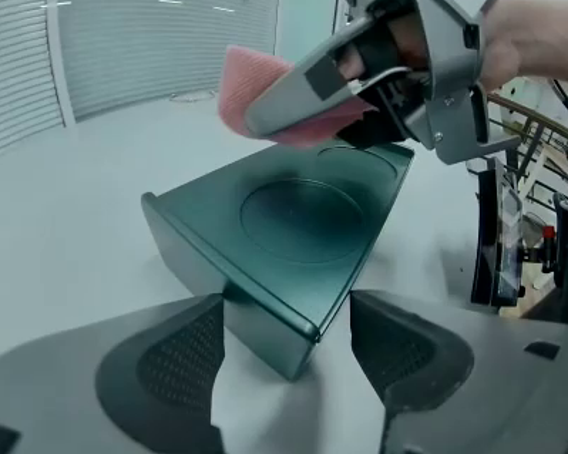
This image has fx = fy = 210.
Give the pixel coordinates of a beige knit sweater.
Not found
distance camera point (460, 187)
About 32.6 cm
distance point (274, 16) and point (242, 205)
About 129.5 cm
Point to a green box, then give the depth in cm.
(298, 228), 12.8 cm
